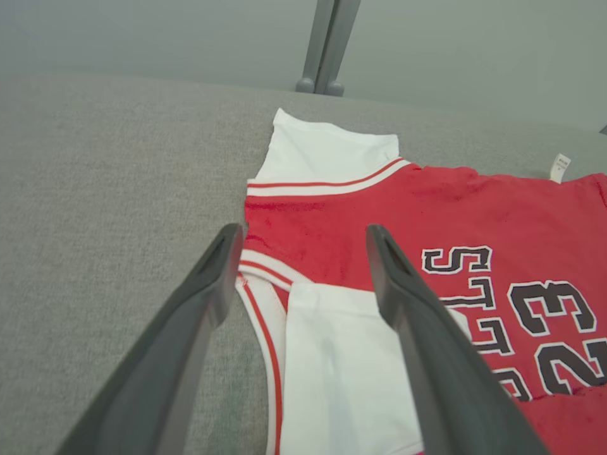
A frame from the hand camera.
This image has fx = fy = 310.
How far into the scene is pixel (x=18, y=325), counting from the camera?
17 cm

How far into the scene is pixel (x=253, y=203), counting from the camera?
24 cm

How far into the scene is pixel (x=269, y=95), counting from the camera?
36 cm

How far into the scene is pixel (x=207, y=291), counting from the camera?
8 cm

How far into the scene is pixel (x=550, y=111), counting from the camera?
86 cm

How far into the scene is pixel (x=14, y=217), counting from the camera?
21 cm

